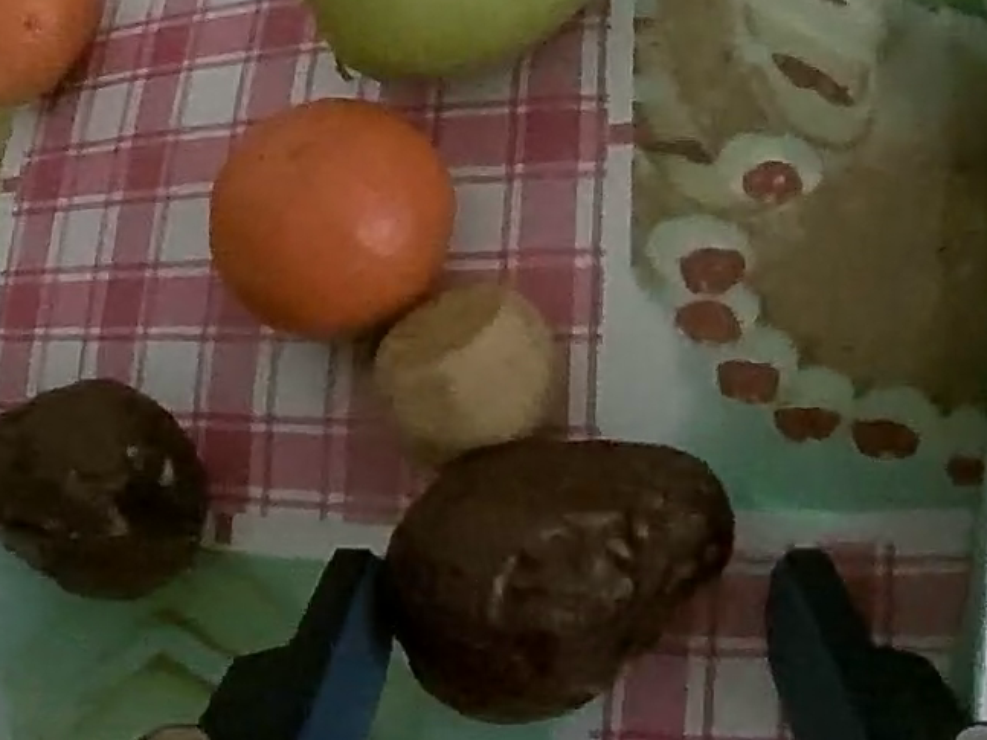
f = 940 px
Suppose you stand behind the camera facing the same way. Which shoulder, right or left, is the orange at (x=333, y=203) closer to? Left
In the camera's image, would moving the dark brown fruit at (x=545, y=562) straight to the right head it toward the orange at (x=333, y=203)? No
